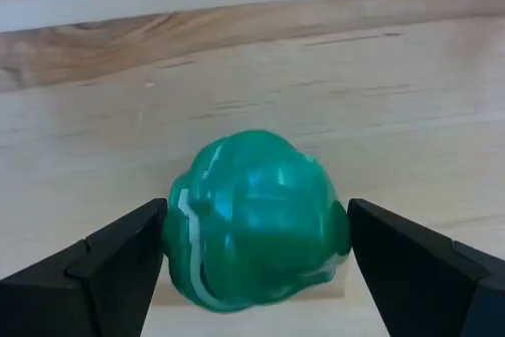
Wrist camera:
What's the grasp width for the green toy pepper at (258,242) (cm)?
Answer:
5
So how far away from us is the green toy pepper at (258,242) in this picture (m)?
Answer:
0.08
